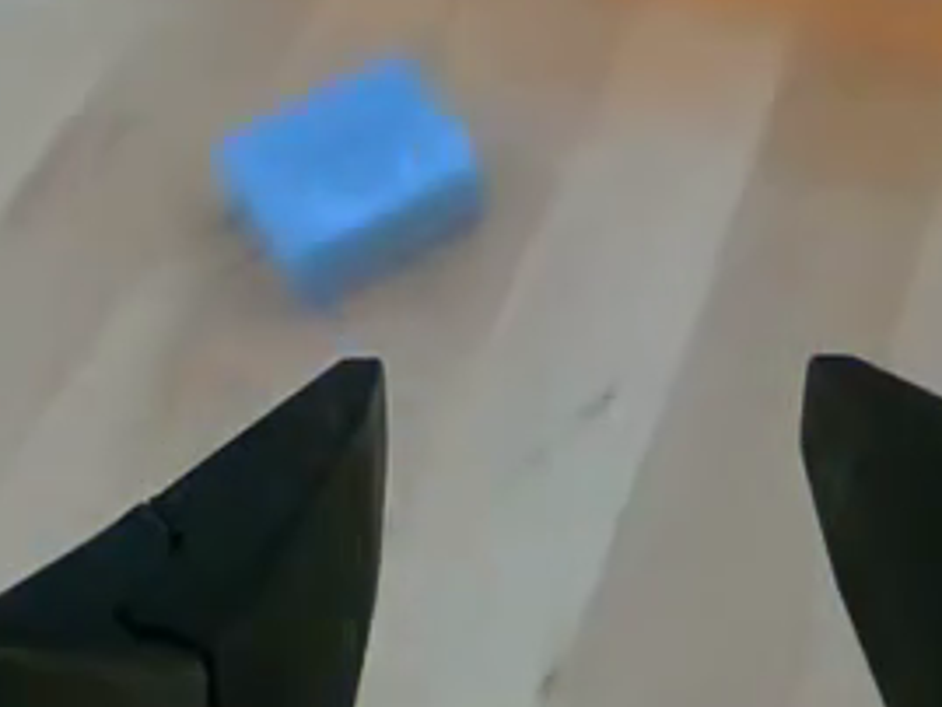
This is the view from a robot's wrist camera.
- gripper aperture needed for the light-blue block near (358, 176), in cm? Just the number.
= 6.1
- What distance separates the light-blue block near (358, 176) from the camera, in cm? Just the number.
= 28.2
